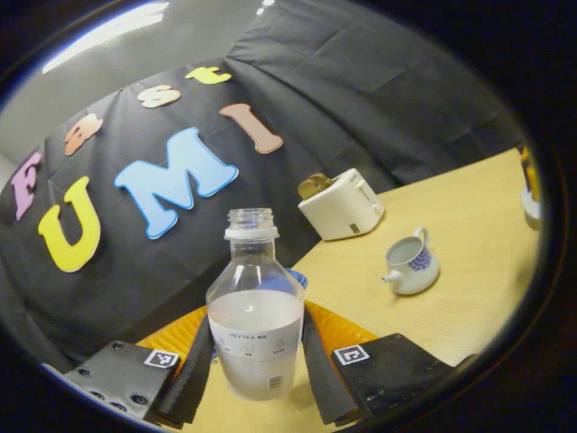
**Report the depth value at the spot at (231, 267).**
about 108 mm

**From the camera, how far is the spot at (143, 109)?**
about 532 mm

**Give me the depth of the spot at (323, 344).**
about 82 mm

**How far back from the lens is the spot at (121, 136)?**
about 476 mm

